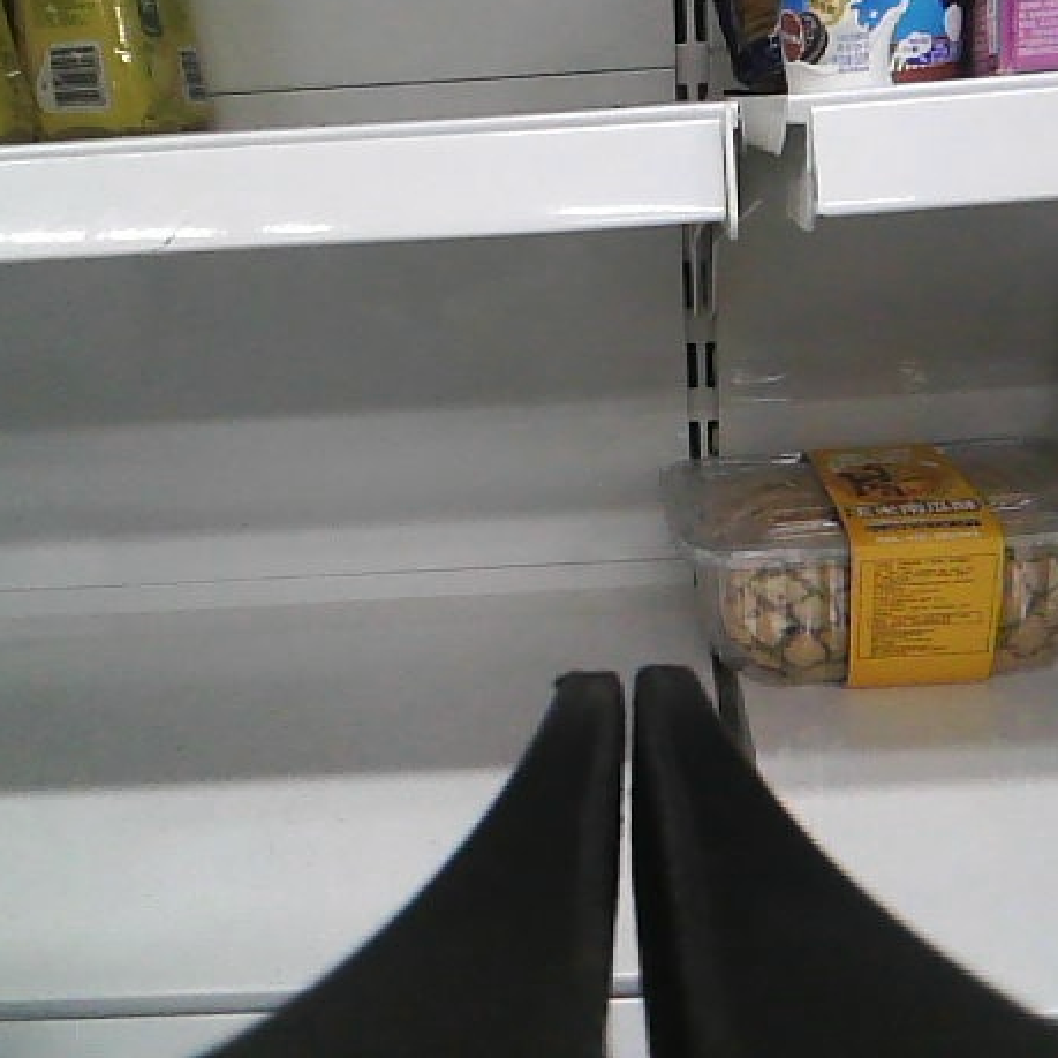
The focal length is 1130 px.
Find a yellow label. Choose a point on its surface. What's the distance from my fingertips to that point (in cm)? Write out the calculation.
Where the fingertips would meet: pixel (624, 750), depth: about 12.0 cm
Yellow label: pixel (897, 561), depth: about 55.1 cm
Forward = object depth - fingertip depth = 55.1 - 12.0 = 43.1 cm
Right of the fingertips: about 13.3 cm
Down from the fingertips: about 1.6 cm
Straight-line distance = sqrt(forward^2 + right^2 + down^2) = sqrt(43.1^2 + 13.3^2 + 1.6^2) = 45.1 cm
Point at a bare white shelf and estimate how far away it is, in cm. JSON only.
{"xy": [300, 863], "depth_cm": 49.2}
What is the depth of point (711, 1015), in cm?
6.2
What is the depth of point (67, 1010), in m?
0.423
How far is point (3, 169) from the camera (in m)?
0.314
